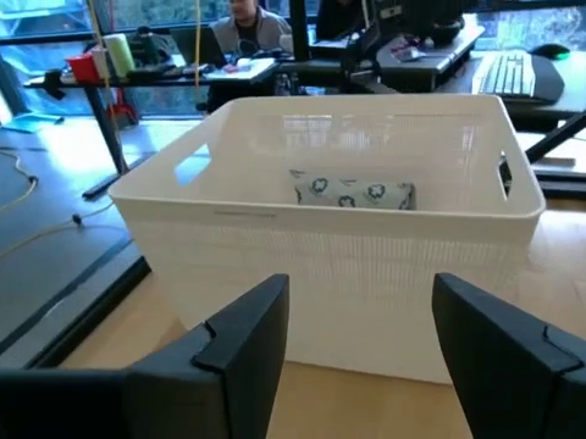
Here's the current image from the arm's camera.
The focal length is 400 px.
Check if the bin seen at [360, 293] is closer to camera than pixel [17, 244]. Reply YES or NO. YES
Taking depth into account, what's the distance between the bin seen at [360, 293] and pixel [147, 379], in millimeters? 316 millimeters
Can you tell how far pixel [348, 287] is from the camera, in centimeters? 34.0 centimeters
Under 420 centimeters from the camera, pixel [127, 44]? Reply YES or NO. YES
